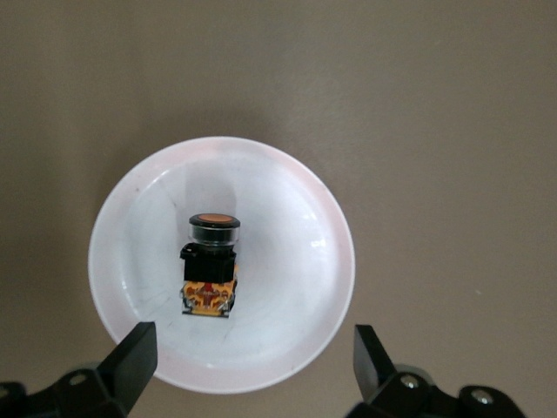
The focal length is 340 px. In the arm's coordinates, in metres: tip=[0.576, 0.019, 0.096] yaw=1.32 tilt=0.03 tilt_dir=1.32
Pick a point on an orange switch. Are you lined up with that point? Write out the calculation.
Orange switch: at (211, 262)
Spot straight below the gripper: (260, 277)
Offset right in the picture: about -0.032 m
Offset up in the picture: about 0.019 m
Picture right, in the arm's axes = (cos(yaw), sin(yaw)) = (cos(1.32), sin(1.32)) = (0.248, 0.969)
Picture up, in the arm's axes = (-sin(yaw), cos(yaw)) = (-0.969, 0.248)
Move = offset right * picture right + offset up * picture up = -0.032 * (0.248, 0.969) + 0.019 * (-0.969, 0.248) = (-0.026, -0.026) m
Target = tip + move = (0.576, 0.019) + (-0.026, -0.026) = (0.550, -0.007) m
Length of the move = sqrt((-0.026)^2 + (-0.026)^2) = 0.037 m
Lined up (within 0.02 m)? 0.037 >= 0.02, so no
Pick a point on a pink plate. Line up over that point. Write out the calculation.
Pink plate: at (291, 262)
Spot straight below the gripper: (260, 277)
Offset right in the picture: about 0.023 m
Offset up in the picture: about 0.012 m
Picture right, in the arm's axes = (cos(yaw), sin(yaw)) = (cos(1.32), sin(1.32)) = (0.248, 0.969)
Picture up, in the arm's axes = (-sin(yaw), cos(yaw)) = (-0.969, 0.248)
Move = offset right * picture right + offset up * picture up = 0.023 * (0.248, 0.969) + 0.012 * (-0.969, 0.248) = (-0.006, 0.025) m
Target = tip + move = (0.576, 0.019) + (-0.006, 0.025) = (0.570, 0.044) m
Length of the move = sqrt((-0.006)^2 + 0.025^2) = 0.026 m
Lined up to begin with (within 0.02 m)? 0.026 >= 0.02, so no
